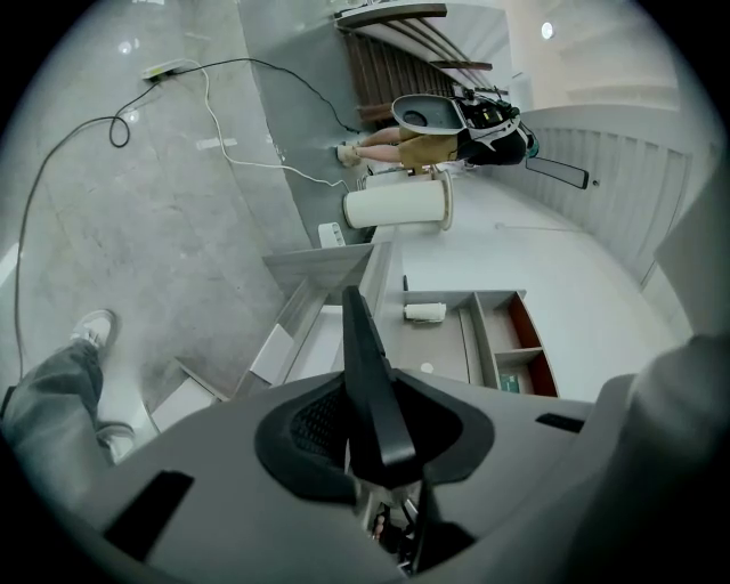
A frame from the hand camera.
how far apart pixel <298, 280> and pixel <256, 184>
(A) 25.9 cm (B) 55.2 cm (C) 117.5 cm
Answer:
(B)
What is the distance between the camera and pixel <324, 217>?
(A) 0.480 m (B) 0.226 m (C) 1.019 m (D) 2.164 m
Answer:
(C)
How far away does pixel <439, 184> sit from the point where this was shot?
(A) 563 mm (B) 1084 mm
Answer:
(B)
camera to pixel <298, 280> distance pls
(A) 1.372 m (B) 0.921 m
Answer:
(B)
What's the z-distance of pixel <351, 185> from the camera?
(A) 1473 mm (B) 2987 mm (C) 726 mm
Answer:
(A)
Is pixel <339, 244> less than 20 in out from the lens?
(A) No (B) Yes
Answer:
(A)
